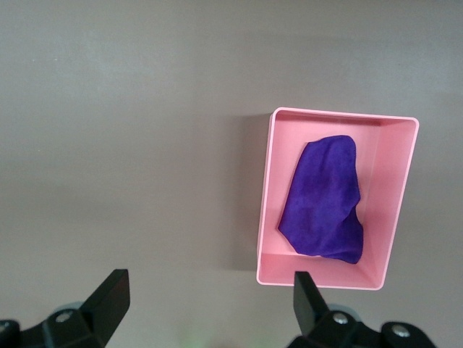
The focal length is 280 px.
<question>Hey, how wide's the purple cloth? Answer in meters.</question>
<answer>0.146</answer>
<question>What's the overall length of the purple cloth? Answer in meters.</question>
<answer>0.243</answer>
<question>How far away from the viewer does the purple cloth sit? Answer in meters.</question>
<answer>0.563</answer>
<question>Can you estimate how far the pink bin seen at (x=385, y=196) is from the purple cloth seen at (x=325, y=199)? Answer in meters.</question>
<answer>0.108</answer>
